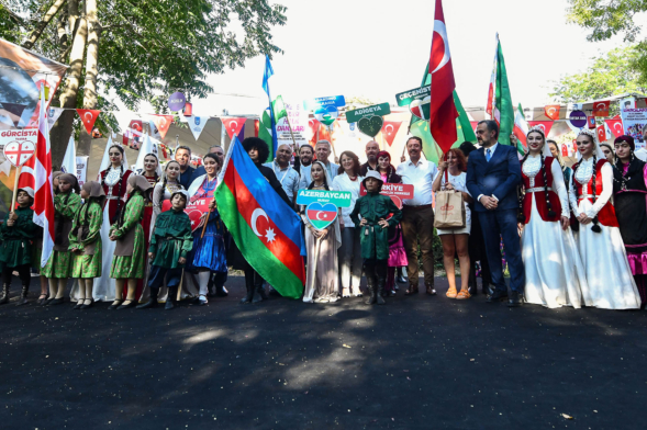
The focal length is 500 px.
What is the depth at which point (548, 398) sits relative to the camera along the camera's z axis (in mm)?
2830

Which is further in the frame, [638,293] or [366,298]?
[366,298]

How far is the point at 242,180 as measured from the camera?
222 inches

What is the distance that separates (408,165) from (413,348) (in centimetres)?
310

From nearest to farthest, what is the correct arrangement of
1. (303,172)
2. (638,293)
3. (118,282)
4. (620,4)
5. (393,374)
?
(393,374) → (638,293) → (118,282) → (303,172) → (620,4)

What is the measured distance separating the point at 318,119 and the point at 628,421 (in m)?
11.6

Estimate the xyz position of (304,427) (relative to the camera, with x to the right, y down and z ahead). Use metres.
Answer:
(-0.09, 1.05, 2.51)

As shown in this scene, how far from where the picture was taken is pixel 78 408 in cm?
279

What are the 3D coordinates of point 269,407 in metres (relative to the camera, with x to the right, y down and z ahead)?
(-0.29, 1.04, 2.75)

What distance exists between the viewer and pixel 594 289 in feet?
16.4

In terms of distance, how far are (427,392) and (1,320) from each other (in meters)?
4.27

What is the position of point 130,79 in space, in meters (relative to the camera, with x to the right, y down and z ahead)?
(-5.74, -4.03, 14.61)

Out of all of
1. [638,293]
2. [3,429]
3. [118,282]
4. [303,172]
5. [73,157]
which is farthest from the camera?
[73,157]

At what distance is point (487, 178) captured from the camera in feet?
17.5

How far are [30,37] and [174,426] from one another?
1272 centimetres

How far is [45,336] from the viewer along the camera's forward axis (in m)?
4.32

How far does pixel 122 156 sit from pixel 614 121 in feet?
39.8

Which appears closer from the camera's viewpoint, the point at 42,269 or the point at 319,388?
the point at 319,388

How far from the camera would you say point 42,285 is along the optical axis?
5.95 m

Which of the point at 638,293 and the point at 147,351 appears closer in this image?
the point at 147,351

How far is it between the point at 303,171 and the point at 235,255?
1632 millimetres

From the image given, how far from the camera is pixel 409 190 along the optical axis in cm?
601

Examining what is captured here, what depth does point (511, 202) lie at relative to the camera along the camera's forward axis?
5.19m
